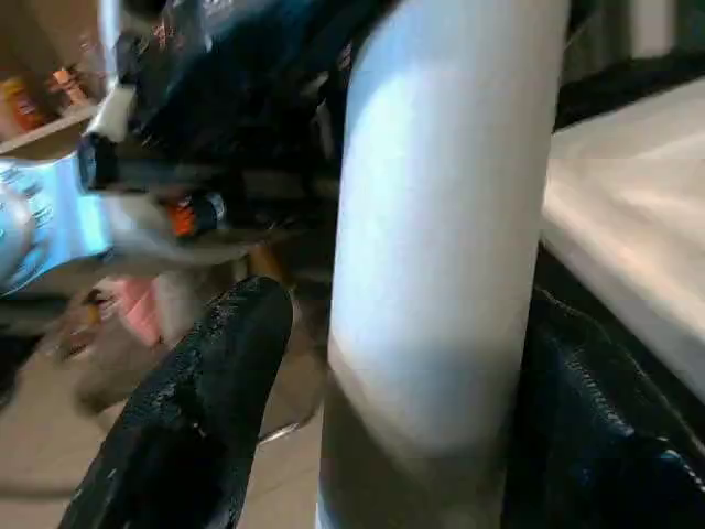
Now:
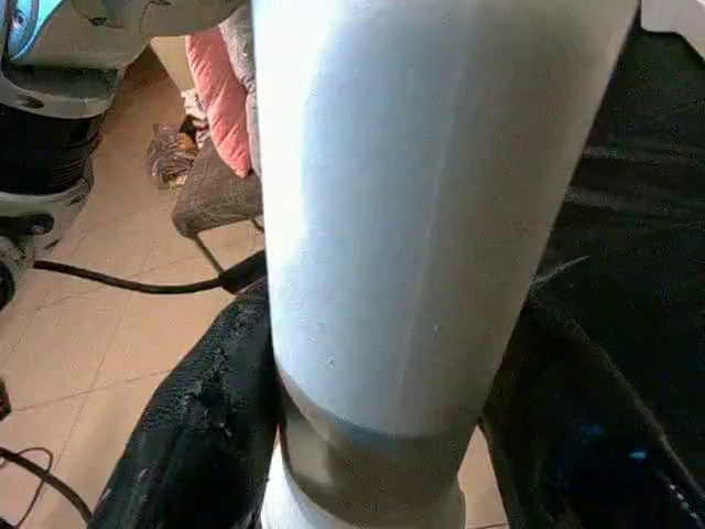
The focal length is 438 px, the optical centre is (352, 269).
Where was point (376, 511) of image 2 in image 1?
out of view
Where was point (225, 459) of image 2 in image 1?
on the gripper
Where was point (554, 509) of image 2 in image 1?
on the gripper
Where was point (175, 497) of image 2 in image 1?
on the gripper
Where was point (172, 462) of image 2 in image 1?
on the gripper
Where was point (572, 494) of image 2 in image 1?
on the gripper
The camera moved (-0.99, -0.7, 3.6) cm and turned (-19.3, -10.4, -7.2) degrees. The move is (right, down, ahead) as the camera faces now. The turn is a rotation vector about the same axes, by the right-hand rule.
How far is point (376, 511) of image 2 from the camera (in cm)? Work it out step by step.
Same point in image 1: out of view, so can't triangulate
Estimated depth ≈ 7.7 cm
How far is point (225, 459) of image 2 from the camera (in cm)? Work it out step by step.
Same point in image 1: it moves with the camera, so can't triangulate
Estimated depth ≈ 6.1 cm
